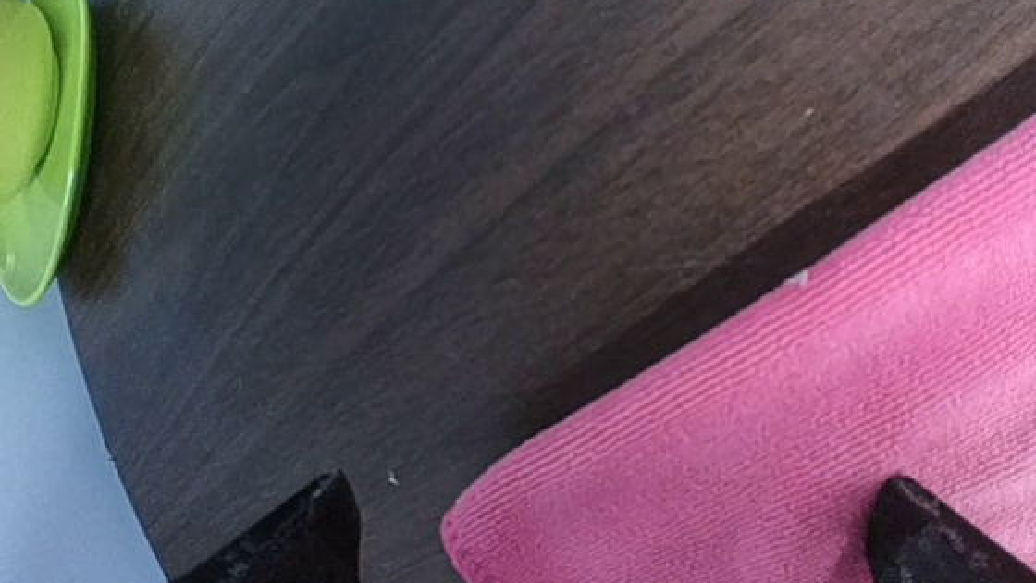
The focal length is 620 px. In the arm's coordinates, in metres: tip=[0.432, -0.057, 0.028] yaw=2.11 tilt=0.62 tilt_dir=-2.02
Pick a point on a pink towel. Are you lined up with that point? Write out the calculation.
Pink towel: pixel (927, 348)
Where the gripper would land, going straight down: (635, 502)
Gap right in the picture ≈ 0.049 m
Gap up in the picture ≈ 0.030 m
Picture right, in the arm's axes = (cos(yaw), sin(yaw)) = (cos(2.11), sin(2.11)) = (-0.513, 0.858)
Picture up, in the arm's axes = (-sin(yaw), cos(yaw)) = (-0.858, -0.513)
Move = gap right * picture right + gap up * picture up = 0.049 * (-0.513, 0.858) + 0.030 * (-0.858, -0.513) = (-0.051, 0.027) m
Target = tip + move = (0.432, -0.057) + (-0.051, 0.027) = (0.381, -0.030) m
Distance to move = sqrt((-0.051)^2 + 0.027^2) = 0.058 m
Lined up (within 0.02 m)? 0.058 >= 0.02, so no
